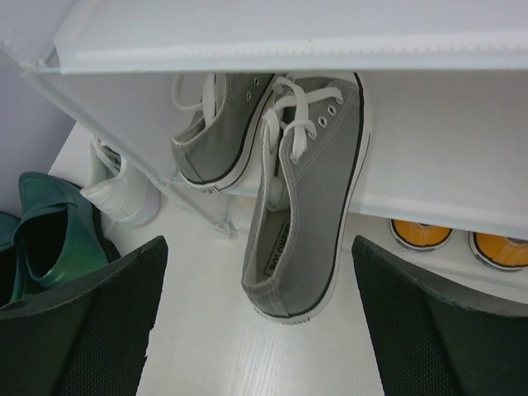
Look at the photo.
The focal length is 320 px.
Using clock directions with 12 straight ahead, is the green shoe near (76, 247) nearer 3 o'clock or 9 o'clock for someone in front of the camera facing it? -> 3 o'clock
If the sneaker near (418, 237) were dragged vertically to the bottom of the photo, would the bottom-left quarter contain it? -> no
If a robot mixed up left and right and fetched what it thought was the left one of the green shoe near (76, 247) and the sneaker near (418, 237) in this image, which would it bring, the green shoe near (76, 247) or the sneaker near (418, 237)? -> the sneaker
